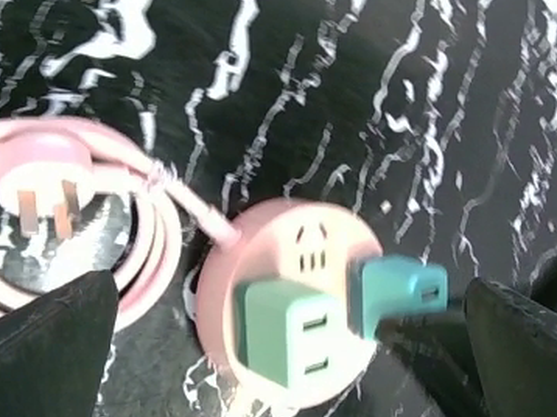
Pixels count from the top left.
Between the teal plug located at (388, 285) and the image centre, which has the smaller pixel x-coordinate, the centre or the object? the centre
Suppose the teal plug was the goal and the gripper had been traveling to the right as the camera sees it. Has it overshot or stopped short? stopped short
